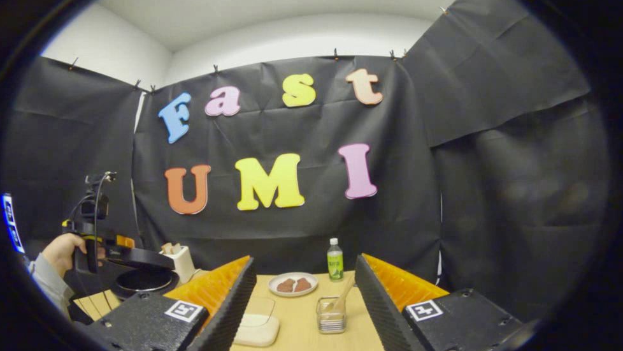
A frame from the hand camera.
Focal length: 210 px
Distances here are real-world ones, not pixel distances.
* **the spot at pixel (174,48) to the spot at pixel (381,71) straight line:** 2.368 meters
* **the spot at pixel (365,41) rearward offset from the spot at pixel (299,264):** 0.406 meters
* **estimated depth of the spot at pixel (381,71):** 1.055 meters
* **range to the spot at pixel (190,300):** 0.070 meters
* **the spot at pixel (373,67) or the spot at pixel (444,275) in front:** the spot at pixel (444,275)
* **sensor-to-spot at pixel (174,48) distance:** 1.545 meters
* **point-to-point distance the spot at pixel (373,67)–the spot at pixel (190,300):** 1.375 meters
